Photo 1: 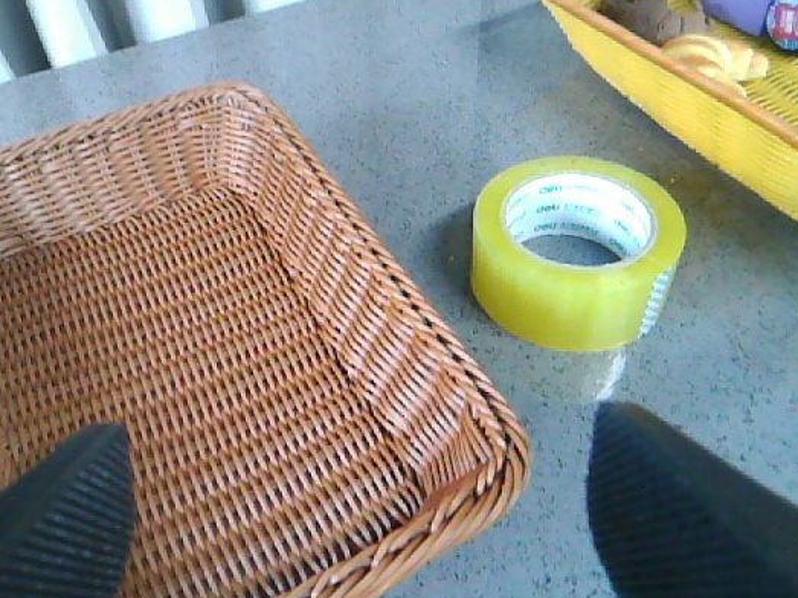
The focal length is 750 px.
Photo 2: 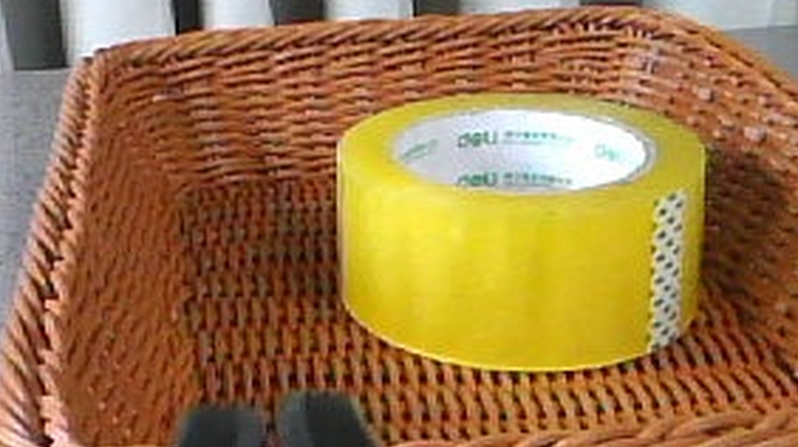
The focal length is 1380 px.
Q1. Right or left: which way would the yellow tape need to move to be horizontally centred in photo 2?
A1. left

